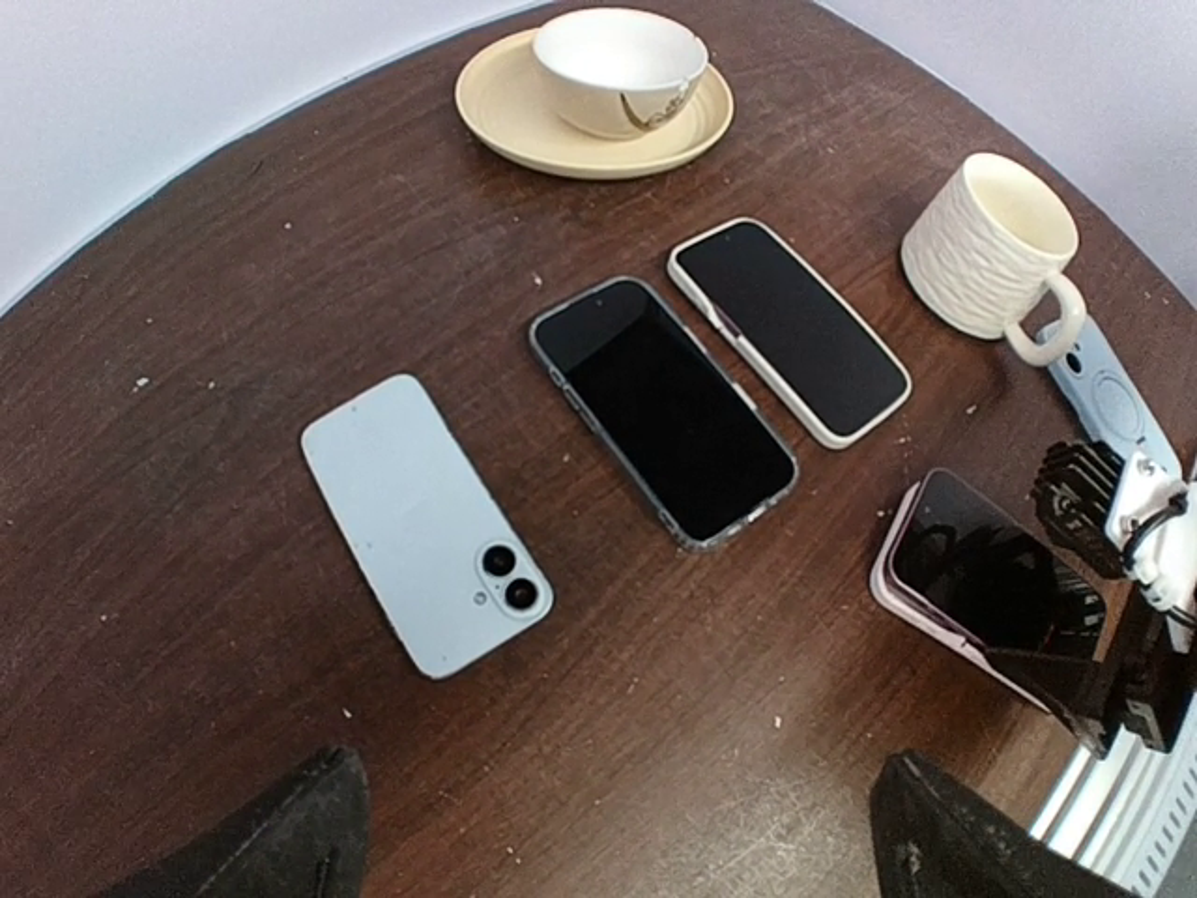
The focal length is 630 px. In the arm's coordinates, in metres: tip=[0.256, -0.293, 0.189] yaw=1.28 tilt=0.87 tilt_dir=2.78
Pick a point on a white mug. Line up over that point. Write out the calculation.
White mug: pixel (995, 238)
Going straight down, the gripper lands at: (585, 766)
Offset right in the picture: about 0.223 m
Offset up in the picture: about 0.258 m
Picture right, in the arm's axes = (cos(yaw), sin(yaw)) = (cos(1.28), sin(1.28)) = (0.287, 0.958)
Picture up, in the arm's axes = (-sin(yaw), cos(yaw)) = (-0.958, 0.287)
Move = offset right * picture right + offset up * picture up = 0.223 * (0.287, 0.958) + 0.258 * (-0.958, 0.287) = (-0.183, 0.288) m
Target = tip + move = (0.256, -0.293) + (-0.183, 0.288) = (0.073, -0.005) m
Distance to move = sqrt((-0.183)^2 + 0.288^2) = 0.341 m
Lined up before moving (within 0.02 m)? 0.341 >= 0.02, so no
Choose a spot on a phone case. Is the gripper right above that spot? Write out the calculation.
Phone case: pixel (418, 515)
Going straight down, the gripper lands at: (585, 766)
Offset right in the picture: about -0.081 m
Offset up in the picture: about 0.109 m
Picture right, in the arm's axes = (cos(yaw), sin(yaw)) = (cos(1.28), sin(1.28)) = (0.287, 0.958)
Picture up, in the arm's axes = (-sin(yaw), cos(yaw)) = (-0.958, 0.287)
Move = offset right * picture right + offset up * picture up = -0.081 * (0.287, 0.958) + 0.109 * (-0.958, 0.287) = (-0.128, -0.046) m
Target = tip + move = (0.256, -0.293) + (-0.128, -0.046) = (0.128, -0.339) m
Distance to move = sqrt((-0.128)^2 + (-0.046)^2) = 0.136 m
Lined up (within 0.02 m)? 0.136 >= 0.02, so no
